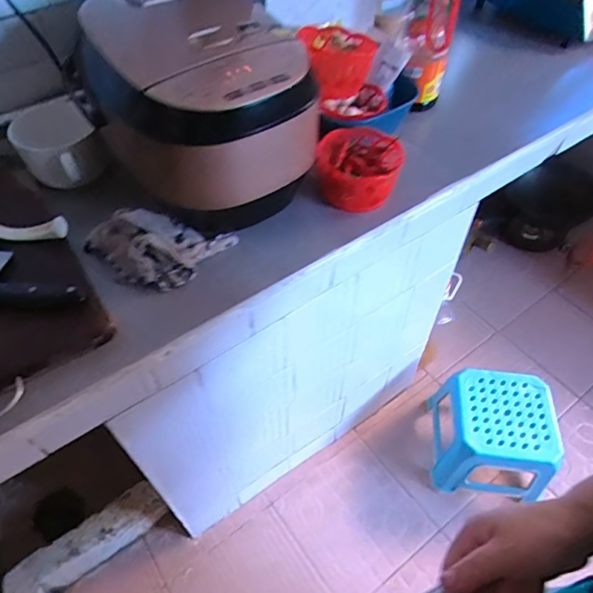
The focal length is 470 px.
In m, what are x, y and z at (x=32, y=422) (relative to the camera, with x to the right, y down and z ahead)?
(-0.294, 0.141, 0.525)

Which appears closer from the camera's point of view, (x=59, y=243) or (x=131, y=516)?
(x=59, y=243)

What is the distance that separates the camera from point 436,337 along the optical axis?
1574mm

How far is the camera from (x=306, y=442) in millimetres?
1167

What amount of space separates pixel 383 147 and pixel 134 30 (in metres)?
0.397

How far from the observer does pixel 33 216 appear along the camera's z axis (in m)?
0.686

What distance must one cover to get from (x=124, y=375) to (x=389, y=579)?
0.855 m

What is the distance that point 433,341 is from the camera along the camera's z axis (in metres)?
1.596

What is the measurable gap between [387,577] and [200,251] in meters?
0.896

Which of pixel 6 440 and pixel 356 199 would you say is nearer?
pixel 6 440

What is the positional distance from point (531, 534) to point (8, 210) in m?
0.746

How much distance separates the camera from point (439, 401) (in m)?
1.260

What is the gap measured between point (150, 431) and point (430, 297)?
0.636 meters

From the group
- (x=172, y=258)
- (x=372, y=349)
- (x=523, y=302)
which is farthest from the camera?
(x=523, y=302)

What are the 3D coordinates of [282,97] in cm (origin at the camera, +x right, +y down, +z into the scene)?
(-1.6, -23.5, 55.8)

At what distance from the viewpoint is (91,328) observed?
56.0 cm

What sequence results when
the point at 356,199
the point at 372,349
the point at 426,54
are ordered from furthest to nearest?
the point at 372,349
the point at 426,54
the point at 356,199

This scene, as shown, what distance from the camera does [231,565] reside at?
1.107 meters

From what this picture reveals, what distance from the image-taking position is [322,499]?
1.163 meters

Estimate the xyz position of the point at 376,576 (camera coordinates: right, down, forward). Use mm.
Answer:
(183, 642, 1079)

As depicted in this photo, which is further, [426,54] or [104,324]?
[426,54]

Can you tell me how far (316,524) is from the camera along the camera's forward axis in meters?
1.136

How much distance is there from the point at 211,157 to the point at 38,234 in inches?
10.39
